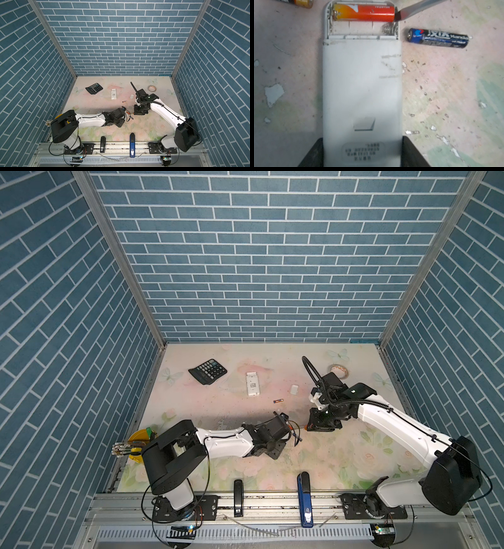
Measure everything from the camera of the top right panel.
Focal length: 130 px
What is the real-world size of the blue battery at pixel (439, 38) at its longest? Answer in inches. 1.8 inches or so.
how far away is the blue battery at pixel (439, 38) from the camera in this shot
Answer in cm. Approximately 9.4 centimetres.
